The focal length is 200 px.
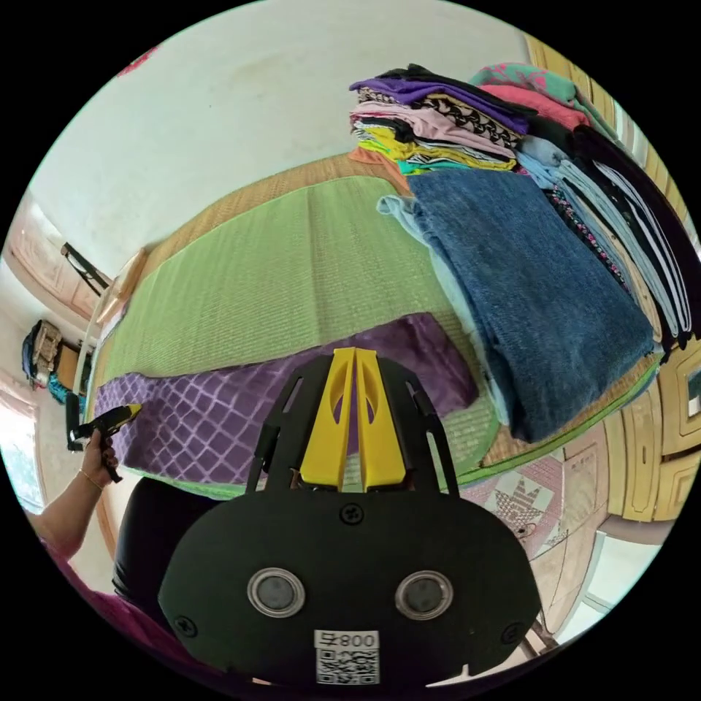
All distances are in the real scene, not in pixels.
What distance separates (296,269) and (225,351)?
0.315 metres

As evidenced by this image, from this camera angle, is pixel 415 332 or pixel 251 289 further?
pixel 251 289

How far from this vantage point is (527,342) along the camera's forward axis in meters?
0.229

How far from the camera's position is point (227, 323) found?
0.543m

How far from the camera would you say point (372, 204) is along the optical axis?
0.642 metres

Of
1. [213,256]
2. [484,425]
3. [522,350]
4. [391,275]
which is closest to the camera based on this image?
[522,350]

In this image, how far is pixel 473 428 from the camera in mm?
334

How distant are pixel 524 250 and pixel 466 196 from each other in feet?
0.633

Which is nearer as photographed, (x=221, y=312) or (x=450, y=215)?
(x=450, y=215)

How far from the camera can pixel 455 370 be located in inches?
14.36

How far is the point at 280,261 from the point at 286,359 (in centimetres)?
36.1

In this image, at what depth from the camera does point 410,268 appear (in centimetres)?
50.2

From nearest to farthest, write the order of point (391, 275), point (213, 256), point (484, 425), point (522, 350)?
point (522, 350) < point (484, 425) < point (391, 275) < point (213, 256)

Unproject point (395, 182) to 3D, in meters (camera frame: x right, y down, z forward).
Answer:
(0.179, -0.755, 0.685)

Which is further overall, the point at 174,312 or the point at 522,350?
the point at 174,312

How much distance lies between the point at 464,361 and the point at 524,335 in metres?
0.154

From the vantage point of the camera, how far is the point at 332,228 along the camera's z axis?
621 mm

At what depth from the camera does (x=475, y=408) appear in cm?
34.7

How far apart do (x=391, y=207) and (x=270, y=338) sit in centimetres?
52.0

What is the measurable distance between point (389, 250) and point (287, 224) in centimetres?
45.0

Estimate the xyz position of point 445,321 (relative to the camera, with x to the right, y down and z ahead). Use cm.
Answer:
(20.4, -7.9, 42.9)

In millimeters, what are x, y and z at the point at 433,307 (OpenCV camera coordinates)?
(185, -114, 447)

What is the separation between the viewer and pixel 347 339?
0.450 metres
